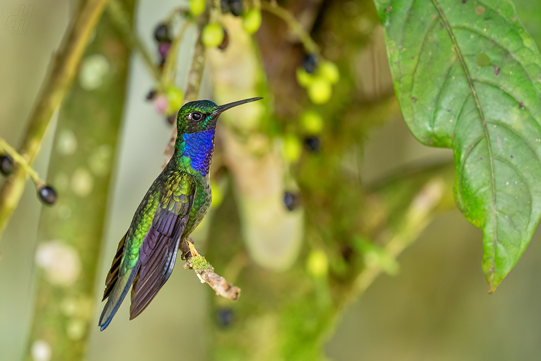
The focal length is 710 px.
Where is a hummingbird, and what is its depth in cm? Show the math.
Pixel: (166, 213)
Opposite edges: (102, 329), (215, 104)
Apparent span = √((215 − 102)² + (329 − 104)²) = 252 px
Actual span ≈ 10.3 cm
Depth = focal length × actual span / apparent span = 710 × 10.3 / 252 = 29.0 cm
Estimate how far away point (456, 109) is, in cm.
34.5
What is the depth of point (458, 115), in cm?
34.4
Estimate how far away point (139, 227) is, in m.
0.299
